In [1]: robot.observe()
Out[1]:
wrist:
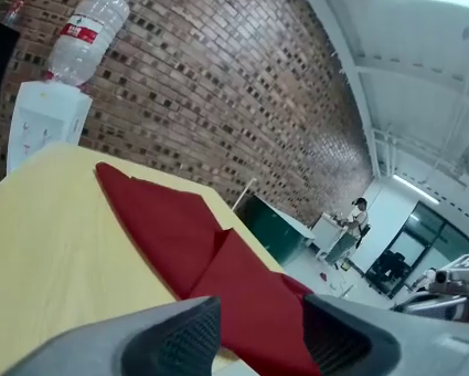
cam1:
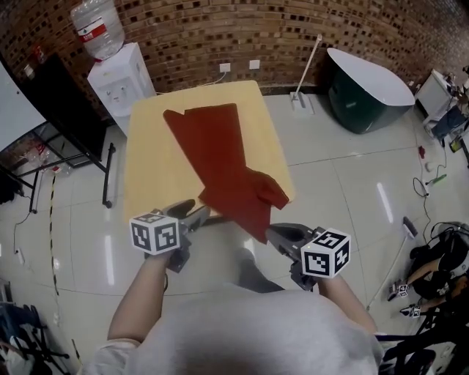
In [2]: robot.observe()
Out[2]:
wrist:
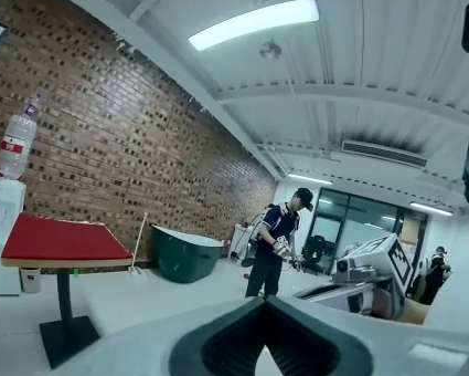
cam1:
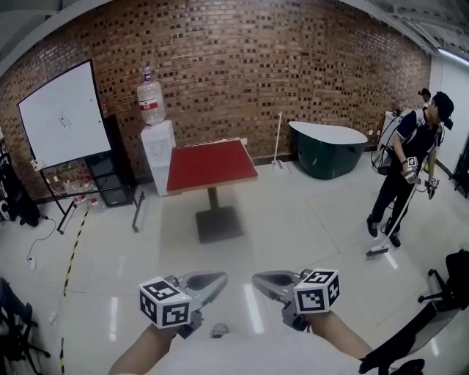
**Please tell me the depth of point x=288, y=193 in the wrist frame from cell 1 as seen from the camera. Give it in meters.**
About 2.17 m.

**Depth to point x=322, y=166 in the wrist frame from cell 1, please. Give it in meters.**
About 2.27 m.

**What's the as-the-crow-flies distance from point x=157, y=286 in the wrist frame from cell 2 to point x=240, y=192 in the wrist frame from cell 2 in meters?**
About 2.61 m.

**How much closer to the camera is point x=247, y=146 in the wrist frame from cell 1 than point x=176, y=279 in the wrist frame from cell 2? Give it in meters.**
0.45 m.

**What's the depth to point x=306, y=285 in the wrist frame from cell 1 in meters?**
About 1.76 m.

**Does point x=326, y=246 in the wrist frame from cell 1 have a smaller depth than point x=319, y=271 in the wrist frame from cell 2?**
Yes.

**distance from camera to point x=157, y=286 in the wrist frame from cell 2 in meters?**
About 1.75 m.

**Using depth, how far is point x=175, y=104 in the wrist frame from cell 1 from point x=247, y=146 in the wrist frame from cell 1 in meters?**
About 0.70 m.

